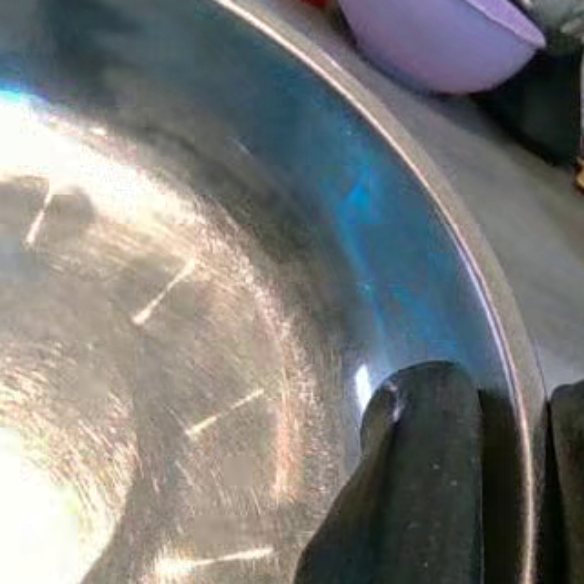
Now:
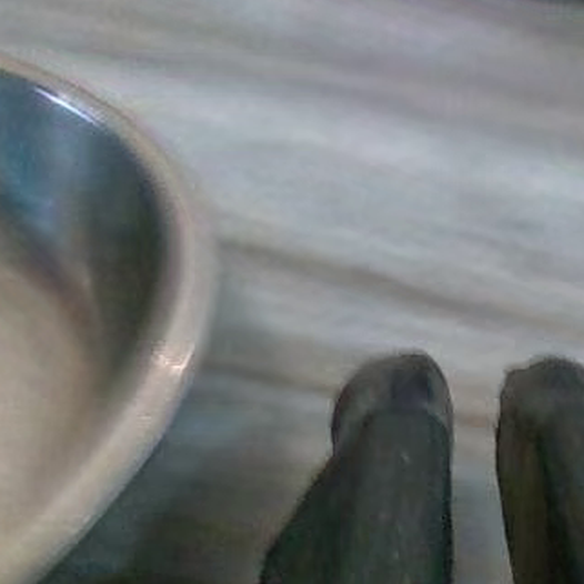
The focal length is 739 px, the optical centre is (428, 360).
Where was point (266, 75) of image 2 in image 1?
hidden
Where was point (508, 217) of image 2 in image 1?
hidden
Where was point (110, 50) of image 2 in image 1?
hidden
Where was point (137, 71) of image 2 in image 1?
hidden
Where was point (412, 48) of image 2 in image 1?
hidden
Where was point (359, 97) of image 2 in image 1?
hidden
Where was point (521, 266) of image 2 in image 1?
hidden
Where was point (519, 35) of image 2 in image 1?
[439, 154]
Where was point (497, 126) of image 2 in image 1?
hidden
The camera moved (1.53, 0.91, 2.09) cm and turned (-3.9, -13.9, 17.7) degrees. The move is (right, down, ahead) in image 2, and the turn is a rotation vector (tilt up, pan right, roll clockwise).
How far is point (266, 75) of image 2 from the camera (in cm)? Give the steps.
Match in image 1: hidden, so can't triangulate
Estimated depth ~ 23.9 cm
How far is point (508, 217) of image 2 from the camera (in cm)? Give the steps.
Match in image 1: hidden, so can't triangulate
Estimated depth ~ 19.2 cm
